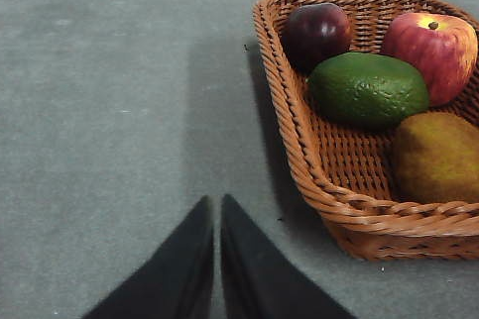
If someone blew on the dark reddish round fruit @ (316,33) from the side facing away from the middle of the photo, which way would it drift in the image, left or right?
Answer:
Left.
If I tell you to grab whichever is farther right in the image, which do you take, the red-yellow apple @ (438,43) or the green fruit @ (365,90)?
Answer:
The red-yellow apple.
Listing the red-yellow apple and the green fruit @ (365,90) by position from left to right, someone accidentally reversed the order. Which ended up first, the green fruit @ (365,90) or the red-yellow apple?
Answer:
The red-yellow apple.
